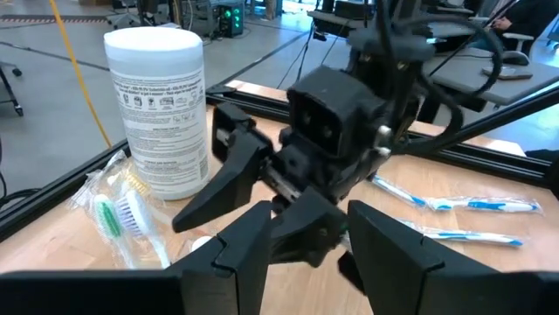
Q1. How should the jaws travel relative to themselves to get to the toothbrush at pixel (134, 217) in centimeters? Roughly is fine.
A1. 10cm left; 4cm down; 5cm forward

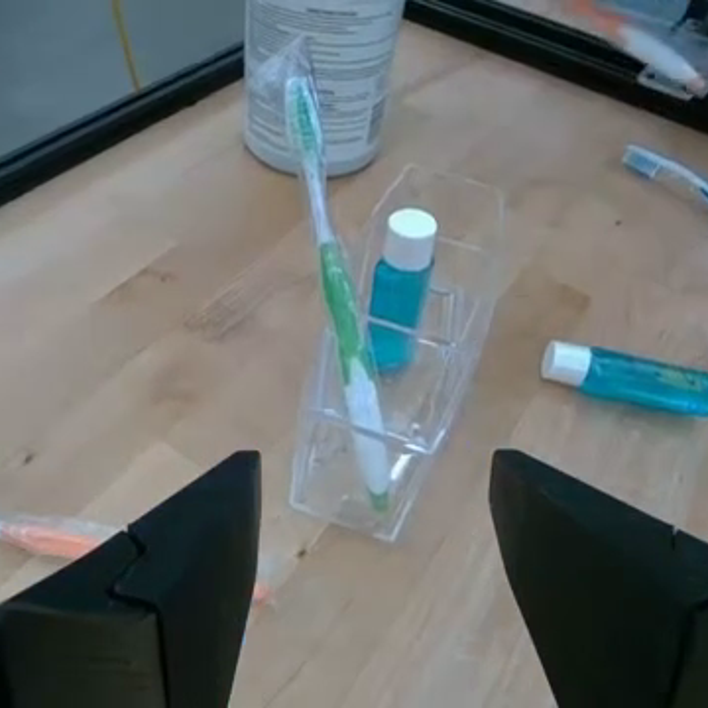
Q2. How should the jaws travel relative to themselves to get to the green-bristled toothbrush at pixel (301, 99) in centimeters? Roughly is fine.
A2. 2cm left; 7cm up; 16cm forward

